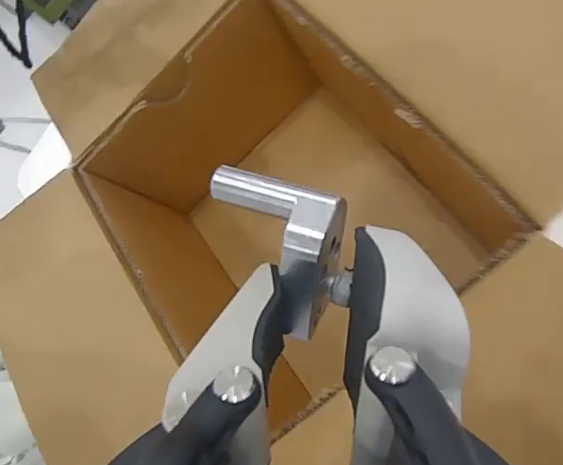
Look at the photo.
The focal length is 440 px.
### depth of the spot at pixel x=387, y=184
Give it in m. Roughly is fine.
The depth is 0.44m.

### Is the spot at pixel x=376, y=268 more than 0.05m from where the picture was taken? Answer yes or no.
Yes

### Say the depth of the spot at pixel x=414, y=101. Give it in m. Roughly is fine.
About 0.28m from the camera.

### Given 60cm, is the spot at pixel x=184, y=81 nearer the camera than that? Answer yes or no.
Yes

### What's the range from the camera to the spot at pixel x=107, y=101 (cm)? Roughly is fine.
The camera is 41cm from the spot at pixel x=107, y=101.

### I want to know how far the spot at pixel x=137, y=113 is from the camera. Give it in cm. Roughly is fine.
The spot at pixel x=137, y=113 sits about 41cm away.

